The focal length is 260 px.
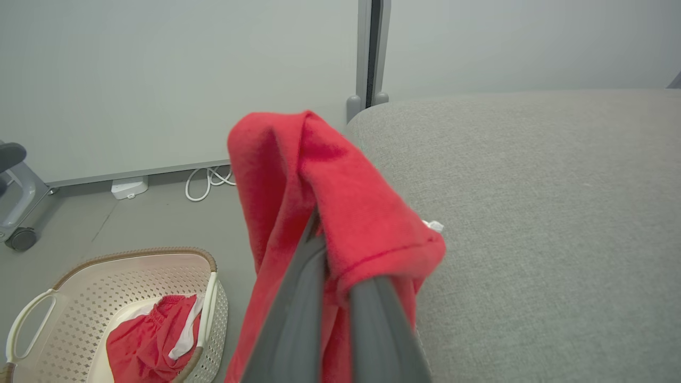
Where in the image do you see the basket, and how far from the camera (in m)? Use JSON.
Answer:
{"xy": [132, 255], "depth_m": 0.461}

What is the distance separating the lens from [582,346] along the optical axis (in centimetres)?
16.3

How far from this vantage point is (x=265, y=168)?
4.01 inches

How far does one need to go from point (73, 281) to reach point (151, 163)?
38.8 cm

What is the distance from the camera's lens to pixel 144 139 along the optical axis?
0.69 m

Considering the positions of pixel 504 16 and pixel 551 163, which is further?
pixel 504 16

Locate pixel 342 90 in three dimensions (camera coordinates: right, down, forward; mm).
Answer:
(12, -262, 685)

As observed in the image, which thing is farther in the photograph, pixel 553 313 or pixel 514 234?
pixel 514 234

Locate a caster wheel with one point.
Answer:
[21,239]

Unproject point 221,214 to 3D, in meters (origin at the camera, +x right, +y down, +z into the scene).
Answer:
(-0.328, 0.068, 0.729)

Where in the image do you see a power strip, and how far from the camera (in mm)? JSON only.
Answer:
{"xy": [127, 186], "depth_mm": 772}

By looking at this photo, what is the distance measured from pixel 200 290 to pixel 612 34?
4.019 ft

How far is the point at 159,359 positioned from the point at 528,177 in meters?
0.55

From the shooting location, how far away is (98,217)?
0.73 meters

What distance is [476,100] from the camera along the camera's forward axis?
1.370ft

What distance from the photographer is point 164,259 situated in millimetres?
475

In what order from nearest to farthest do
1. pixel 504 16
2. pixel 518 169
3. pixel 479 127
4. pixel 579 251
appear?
pixel 579 251 → pixel 518 169 → pixel 479 127 → pixel 504 16

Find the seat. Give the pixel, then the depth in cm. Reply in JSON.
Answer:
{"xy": [532, 213], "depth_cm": 23.6}

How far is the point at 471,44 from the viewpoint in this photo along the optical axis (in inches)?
25.43

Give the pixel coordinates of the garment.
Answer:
[318, 180]

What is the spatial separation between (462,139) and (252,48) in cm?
49.9

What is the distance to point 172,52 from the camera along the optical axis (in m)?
0.56
